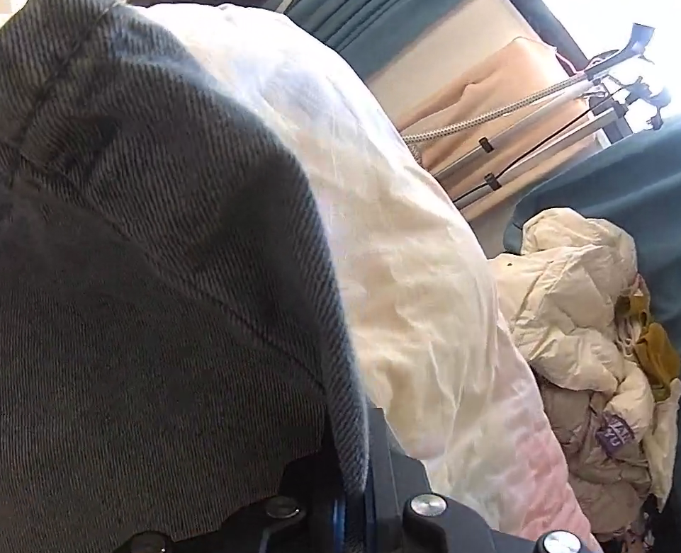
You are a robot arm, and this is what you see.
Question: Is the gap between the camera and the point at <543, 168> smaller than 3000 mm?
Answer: Yes

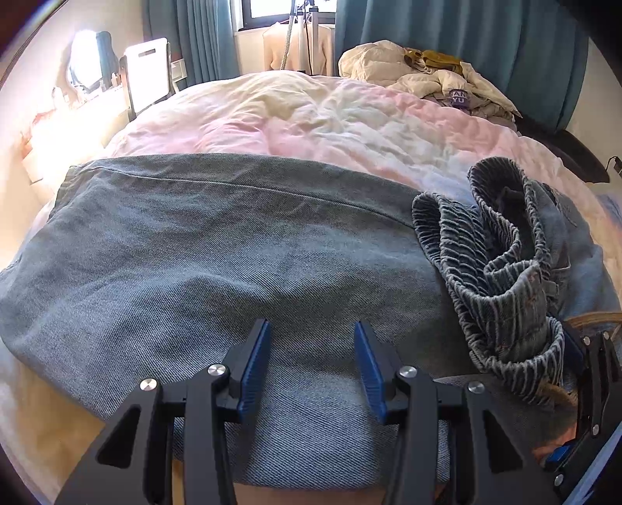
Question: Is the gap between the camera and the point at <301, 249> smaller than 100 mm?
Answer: No

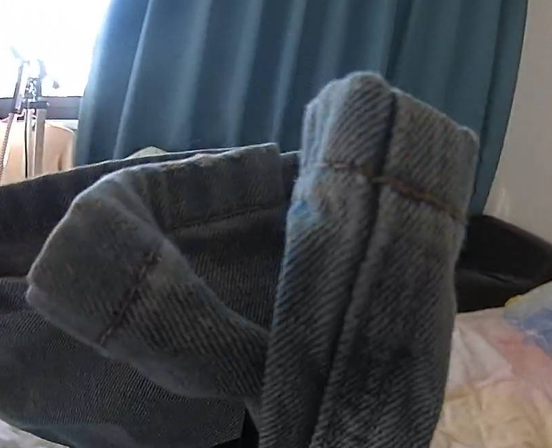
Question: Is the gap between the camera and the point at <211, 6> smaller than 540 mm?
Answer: No

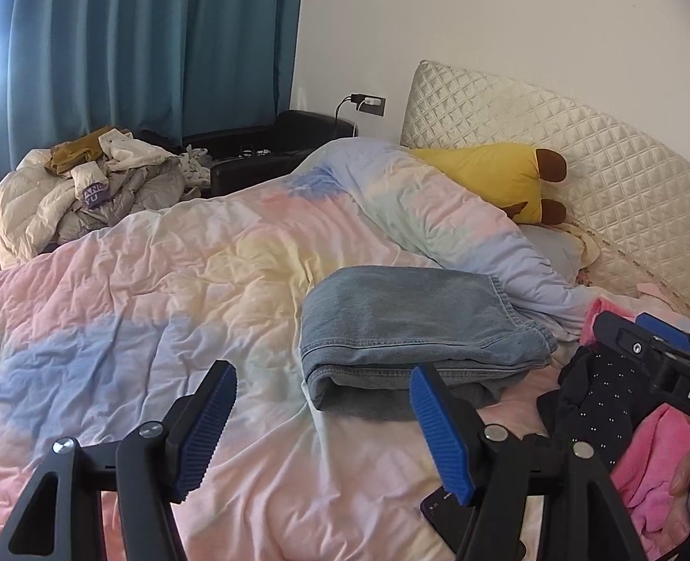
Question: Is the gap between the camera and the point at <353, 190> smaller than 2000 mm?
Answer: Yes

